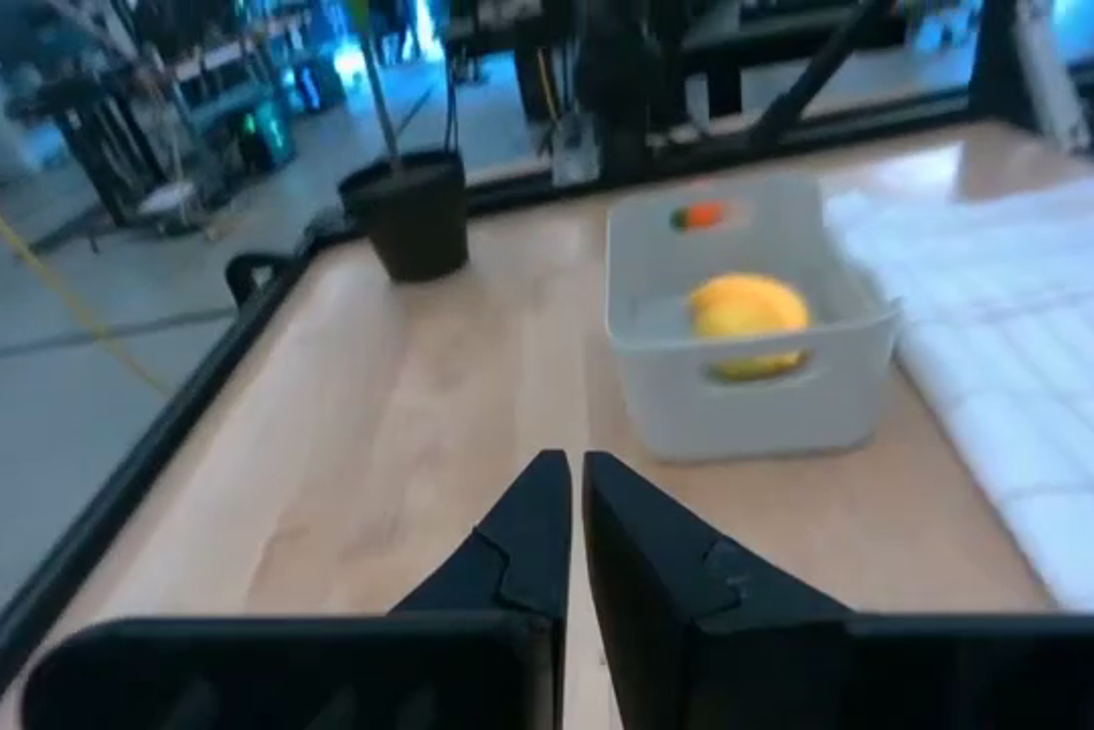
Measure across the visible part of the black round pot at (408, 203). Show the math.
Physical size ≈ 9.4 cm
Edges: (366, 232), (465, 202)
Size in pixels = √((465 - 366)² + (232 - 202)²) = 103 px
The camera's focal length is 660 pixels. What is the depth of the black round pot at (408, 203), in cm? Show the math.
Depth = focal length · physical size / size in pixels = 660 · 9.4 / 103 = 60.2 cm
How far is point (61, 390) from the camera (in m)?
2.451
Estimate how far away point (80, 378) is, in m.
2.520
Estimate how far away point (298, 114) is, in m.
5.134
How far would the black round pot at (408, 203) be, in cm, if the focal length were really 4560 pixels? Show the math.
Depth = focal length · physical size / size in pixels = 4560 · 9.4 / 103 = 416.2 cm
